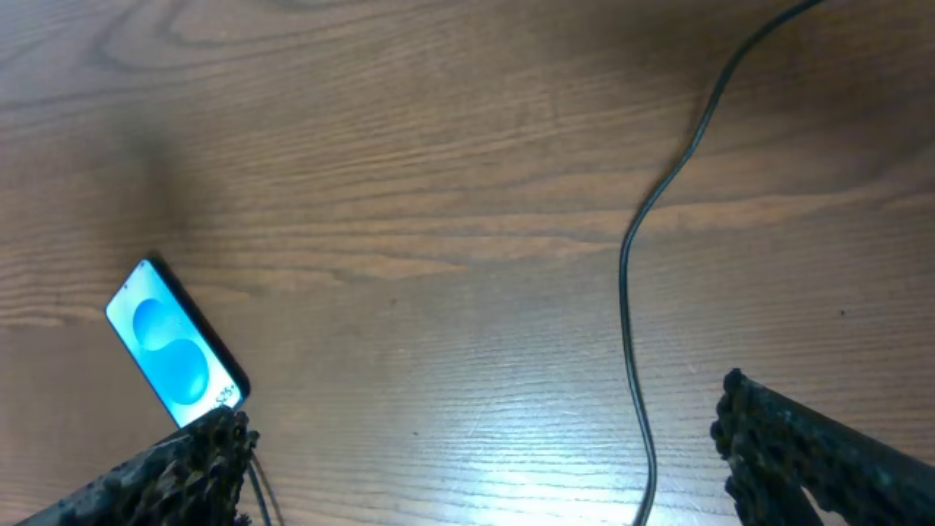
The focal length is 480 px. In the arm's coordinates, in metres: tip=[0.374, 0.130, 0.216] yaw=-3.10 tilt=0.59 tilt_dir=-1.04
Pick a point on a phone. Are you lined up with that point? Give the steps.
Phone: pixel (196, 377)
Where the gripper would land: (567, 342)
Gap right in the picture ≈ -0.297 m
Gap up in the picture ≈ -0.038 m
Picture right, in the arm's axes = (cos(yaw), sin(yaw)) = (cos(-3.10), sin(-3.10)) = (-0.999, -0.042)
Picture up, in the arm's axes = (-sin(yaw), cos(yaw)) = (0.042, -0.999)
Move = gap right · picture right + gap up · picture up = -0.297 · (-0.999, -0.042) + (-0.038) · (0.042, -0.999) = (0.295, 0.050) m
Goal = tip + move = (0.374, 0.130) + (0.295, 0.050) = (0.669, 0.180) m
Length of the move = √(0.295² + 0.050²) = 0.299 m
Lined up (within 0.02 m)? 0.299 ≥ 0.02, so no
